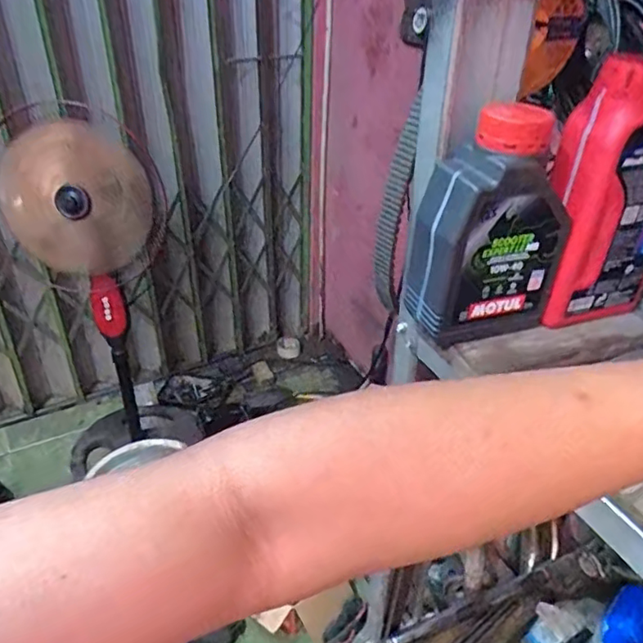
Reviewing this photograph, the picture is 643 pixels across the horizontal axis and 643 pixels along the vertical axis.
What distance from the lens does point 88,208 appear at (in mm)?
1308

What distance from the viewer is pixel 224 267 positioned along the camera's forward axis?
6.614ft

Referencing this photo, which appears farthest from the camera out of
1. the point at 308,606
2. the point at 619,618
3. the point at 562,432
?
the point at 308,606

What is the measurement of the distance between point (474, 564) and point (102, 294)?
106.3 cm

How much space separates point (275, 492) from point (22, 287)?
1.718 metres

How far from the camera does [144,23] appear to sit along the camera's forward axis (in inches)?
51.92

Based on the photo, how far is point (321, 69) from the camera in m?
1.652

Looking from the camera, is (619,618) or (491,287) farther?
(619,618)

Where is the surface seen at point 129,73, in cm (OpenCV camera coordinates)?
(-43.3, -56.1, 130.4)

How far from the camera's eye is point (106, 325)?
1529mm

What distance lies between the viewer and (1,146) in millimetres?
1232

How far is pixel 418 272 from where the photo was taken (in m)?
0.498

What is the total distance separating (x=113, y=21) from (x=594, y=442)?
124.6 centimetres

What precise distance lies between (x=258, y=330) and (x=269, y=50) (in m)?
1.014

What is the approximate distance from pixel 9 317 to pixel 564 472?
188.9 cm

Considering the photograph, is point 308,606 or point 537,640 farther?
point 308,606

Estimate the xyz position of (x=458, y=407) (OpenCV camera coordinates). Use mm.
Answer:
(58, 36, 243)

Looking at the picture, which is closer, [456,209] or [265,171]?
[456,209]

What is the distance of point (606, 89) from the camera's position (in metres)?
0.425

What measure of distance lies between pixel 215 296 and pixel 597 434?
190.6 centimetres

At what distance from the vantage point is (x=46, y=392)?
6.645ft

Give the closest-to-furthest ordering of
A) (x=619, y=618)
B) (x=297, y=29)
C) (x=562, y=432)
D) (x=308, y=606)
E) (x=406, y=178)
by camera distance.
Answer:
1. (x=562, y=432)
2. (x=406, y=178)
3. (x=619, y=618)
4. (x=308, y=606)
5. (x=297, y=29)

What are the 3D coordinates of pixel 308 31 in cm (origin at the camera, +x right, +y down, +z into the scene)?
(-3.3, -76.4, 152.1)
